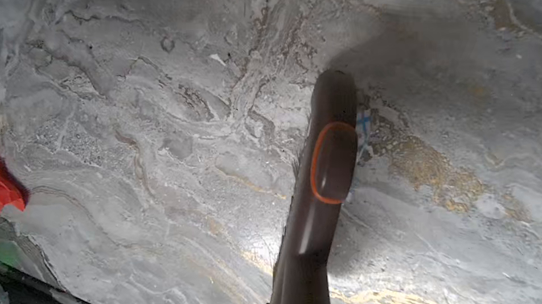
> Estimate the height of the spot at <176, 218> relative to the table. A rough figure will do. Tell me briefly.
Its height is 0 inches.
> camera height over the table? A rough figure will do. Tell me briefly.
The camera is at 10 inches.
